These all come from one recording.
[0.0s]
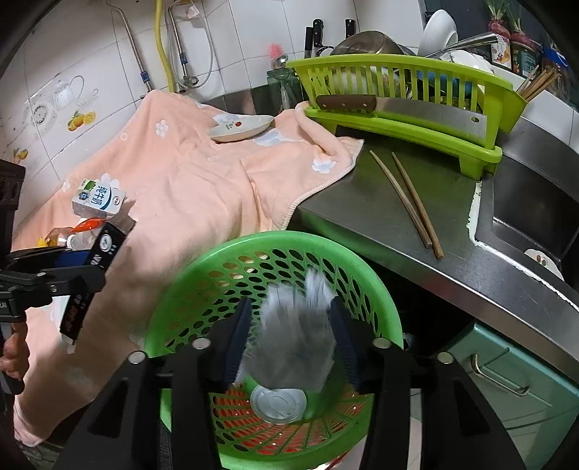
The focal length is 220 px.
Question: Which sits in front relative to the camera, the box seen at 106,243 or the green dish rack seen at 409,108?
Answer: Closer: the box

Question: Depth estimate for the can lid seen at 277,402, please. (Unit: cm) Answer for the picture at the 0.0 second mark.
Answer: I'd say 31.6 centimeters.

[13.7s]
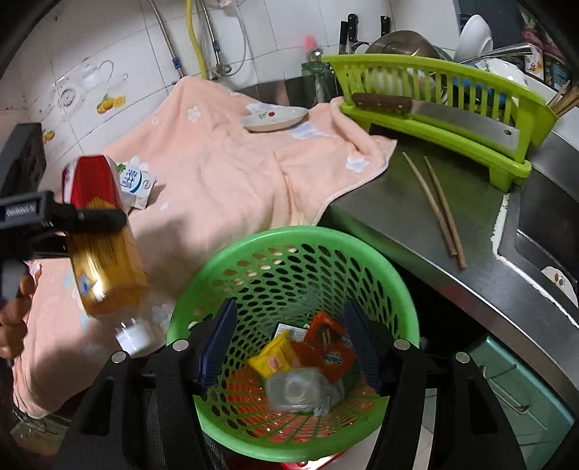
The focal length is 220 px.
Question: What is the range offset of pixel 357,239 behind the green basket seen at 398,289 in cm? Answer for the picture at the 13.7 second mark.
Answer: 5.6 centimeters.

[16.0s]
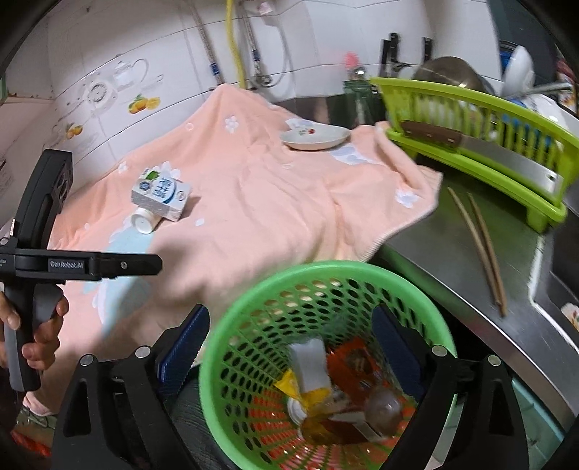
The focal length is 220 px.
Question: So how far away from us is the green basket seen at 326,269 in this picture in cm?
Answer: Its depth is about 28.1 centimeters.

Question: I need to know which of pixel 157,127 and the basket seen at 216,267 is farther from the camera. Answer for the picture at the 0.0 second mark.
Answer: My answer is pixel 157,127.

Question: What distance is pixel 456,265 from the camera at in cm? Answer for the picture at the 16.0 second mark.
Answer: Approximately 19.8 centimeters.

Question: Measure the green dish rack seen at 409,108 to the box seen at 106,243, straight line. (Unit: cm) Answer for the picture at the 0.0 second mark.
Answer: About 38.9 centimeters, straight-line.

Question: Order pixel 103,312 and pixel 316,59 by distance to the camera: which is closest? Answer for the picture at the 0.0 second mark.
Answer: Pretty sure it's pixel 103,312.

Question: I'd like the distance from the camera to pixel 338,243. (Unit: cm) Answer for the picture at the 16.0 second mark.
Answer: Pixel 338,243 sits about 29.2 centimeters away.

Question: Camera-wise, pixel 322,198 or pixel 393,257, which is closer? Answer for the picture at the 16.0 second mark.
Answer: The closer one is pixel 393,257.

